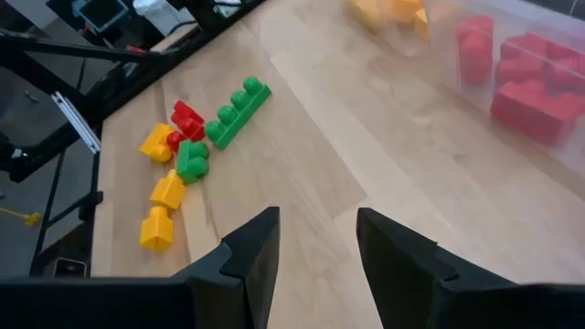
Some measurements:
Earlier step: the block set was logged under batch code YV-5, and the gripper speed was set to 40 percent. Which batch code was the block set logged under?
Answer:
The block set was logged under batch code YV-5.
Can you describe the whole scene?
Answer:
Red, yellow and green toy blocks lie on a light wooden tabletop, with red and yellow blocks in see-through containers at the upper right. Two dark gripper fingers reach in from the bottom. Black frame parts and a grey floor are visible on the left.
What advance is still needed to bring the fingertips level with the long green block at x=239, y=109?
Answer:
37.6 centimeters
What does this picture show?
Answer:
It shows a gripper's view of a wooden table with colorful toy blocks on it and clear containers of more blocks near the top.
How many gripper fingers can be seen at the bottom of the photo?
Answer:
There are two gripper fingers.
